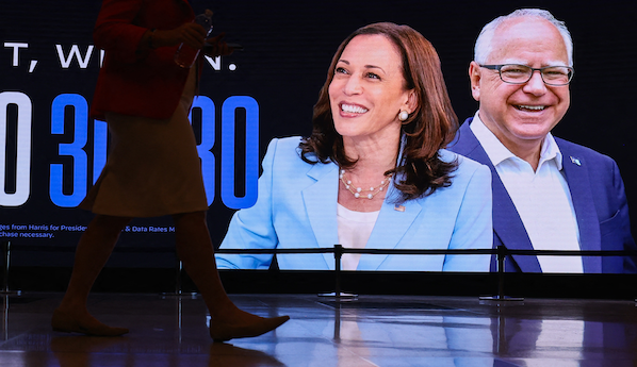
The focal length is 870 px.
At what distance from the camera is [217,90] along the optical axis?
27.4ft

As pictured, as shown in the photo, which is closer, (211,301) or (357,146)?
(211,301)

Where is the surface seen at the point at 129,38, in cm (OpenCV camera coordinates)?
(-55, -42, 248)

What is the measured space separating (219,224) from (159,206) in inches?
228

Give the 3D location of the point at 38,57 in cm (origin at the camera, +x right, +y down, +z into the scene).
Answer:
(-269, -121, 817)

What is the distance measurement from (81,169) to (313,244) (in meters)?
2.31

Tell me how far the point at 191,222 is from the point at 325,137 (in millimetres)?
5797

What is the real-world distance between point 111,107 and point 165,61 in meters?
0.21

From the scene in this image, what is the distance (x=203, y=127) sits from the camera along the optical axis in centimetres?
828

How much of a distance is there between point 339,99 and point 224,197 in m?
1.45

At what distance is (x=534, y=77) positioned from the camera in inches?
328

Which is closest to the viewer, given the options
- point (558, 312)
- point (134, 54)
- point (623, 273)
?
point (134, 54)

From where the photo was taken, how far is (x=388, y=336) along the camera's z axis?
9.58 ft

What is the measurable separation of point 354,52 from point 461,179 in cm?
158

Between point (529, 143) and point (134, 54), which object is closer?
point (134, 54)

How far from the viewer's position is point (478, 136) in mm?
8253

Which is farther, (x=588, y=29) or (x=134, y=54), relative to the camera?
(x=588, y=29)

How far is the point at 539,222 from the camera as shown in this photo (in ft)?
26.5

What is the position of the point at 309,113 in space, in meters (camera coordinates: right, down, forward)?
(-0.09, -0.68, 8.41)

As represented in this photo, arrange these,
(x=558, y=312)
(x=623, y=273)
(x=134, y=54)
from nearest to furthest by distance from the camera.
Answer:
1. (x=134, y=54)
2. (x=558, y=312)
3. (x=623, y=273)

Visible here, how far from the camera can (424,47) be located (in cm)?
847

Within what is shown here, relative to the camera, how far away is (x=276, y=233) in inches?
323

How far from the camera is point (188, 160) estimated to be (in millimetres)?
2605
